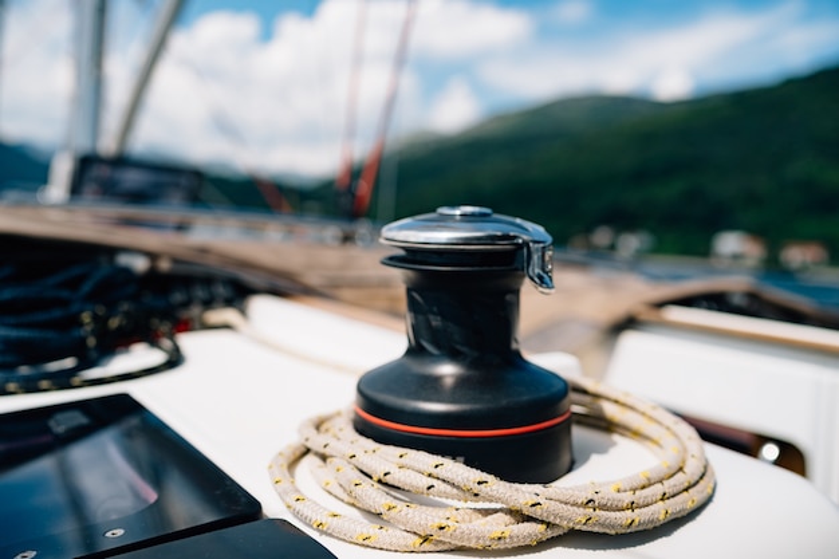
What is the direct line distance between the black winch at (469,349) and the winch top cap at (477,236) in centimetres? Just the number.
10
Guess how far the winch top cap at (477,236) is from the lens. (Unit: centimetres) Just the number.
69
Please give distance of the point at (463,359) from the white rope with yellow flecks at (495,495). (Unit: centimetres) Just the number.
13
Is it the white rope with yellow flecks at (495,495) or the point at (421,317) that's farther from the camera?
point at (421,317)
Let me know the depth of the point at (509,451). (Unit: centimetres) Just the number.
70
